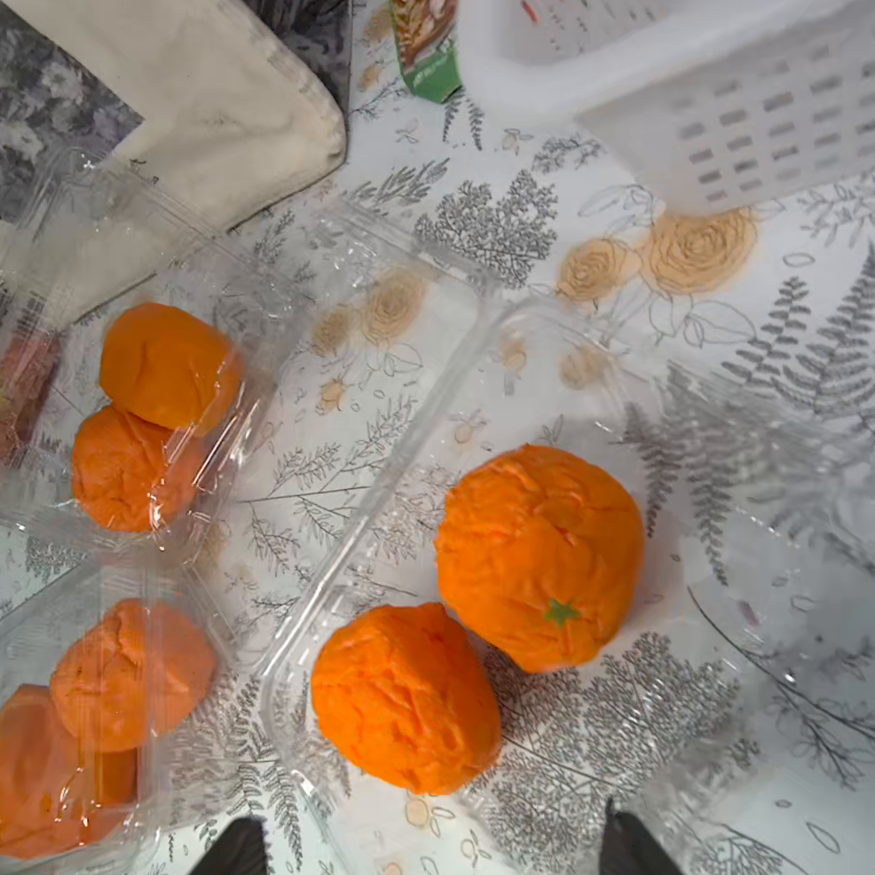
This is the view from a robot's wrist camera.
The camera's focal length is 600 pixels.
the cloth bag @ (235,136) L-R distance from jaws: Left 12.2 centimetres.
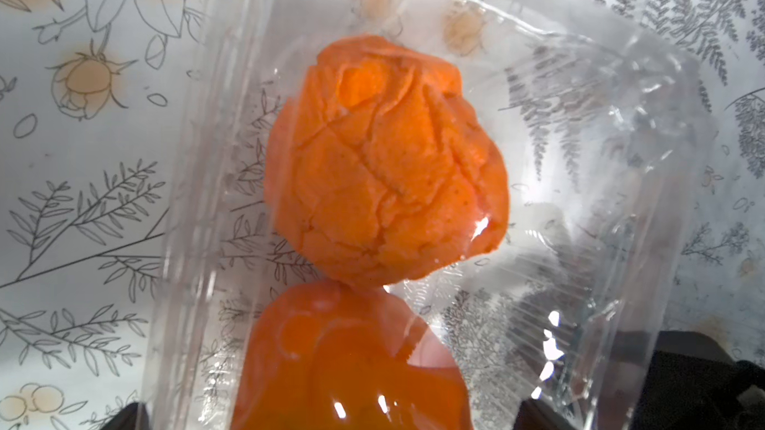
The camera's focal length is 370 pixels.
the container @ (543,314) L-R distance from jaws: Right 10.1 centimetres.
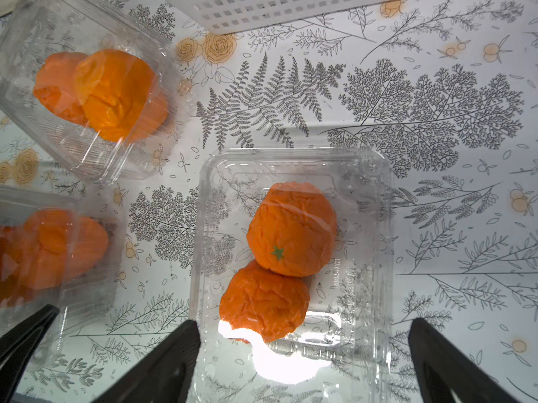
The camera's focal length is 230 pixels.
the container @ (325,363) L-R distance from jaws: Right 2.1 centimetres.
